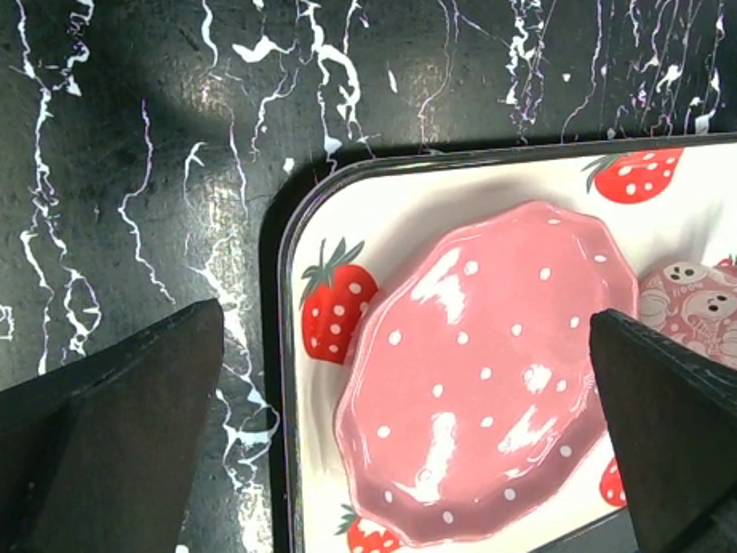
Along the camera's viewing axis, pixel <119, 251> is 24.7cm out.
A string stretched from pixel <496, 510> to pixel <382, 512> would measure 8.2cm.
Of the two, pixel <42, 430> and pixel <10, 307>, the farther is pixel <10, 307>.
